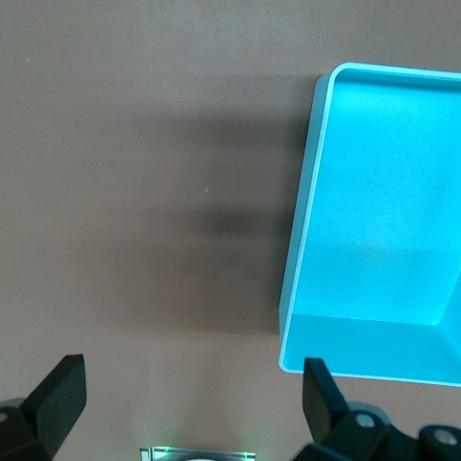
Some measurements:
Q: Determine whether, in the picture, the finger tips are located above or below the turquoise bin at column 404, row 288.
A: below
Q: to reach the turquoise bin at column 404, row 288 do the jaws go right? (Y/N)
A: Y
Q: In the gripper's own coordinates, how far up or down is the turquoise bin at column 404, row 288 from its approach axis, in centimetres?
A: down by 5 centimetres
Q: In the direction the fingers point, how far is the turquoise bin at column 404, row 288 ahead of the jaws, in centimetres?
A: 31 centimetres
